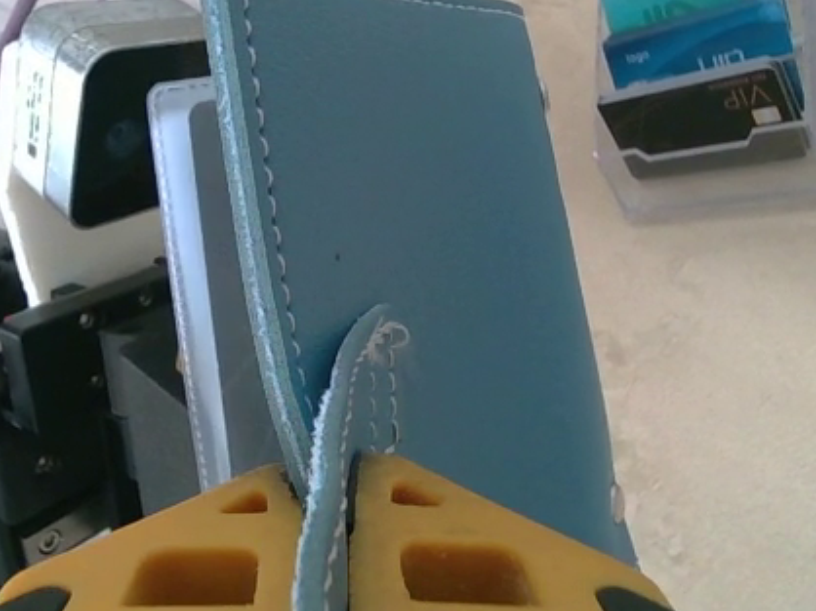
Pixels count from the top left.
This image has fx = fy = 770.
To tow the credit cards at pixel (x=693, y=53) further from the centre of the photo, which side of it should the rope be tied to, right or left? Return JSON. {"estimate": "right"}
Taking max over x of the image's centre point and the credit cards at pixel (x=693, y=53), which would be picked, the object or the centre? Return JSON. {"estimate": "the object"}
